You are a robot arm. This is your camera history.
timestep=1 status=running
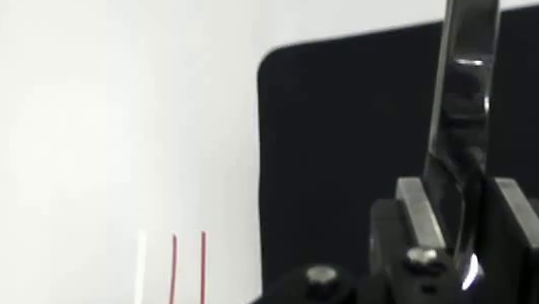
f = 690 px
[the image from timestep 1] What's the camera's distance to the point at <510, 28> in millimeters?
380mm
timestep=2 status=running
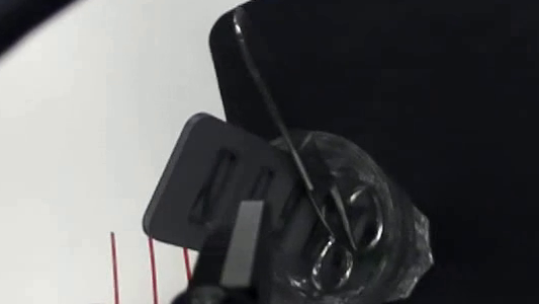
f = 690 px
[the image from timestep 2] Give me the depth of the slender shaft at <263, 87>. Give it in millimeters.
443mm
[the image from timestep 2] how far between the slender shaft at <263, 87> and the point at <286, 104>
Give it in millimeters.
21mm
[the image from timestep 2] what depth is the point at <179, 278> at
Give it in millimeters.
443mm
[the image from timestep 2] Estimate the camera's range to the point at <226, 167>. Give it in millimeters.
269mm
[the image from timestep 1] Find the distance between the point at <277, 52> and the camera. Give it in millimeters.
456mm
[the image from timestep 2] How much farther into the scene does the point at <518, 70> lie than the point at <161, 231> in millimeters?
120mm
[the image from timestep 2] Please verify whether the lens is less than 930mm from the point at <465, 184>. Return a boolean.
true
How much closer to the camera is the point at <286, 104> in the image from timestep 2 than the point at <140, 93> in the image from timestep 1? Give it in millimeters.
78mm
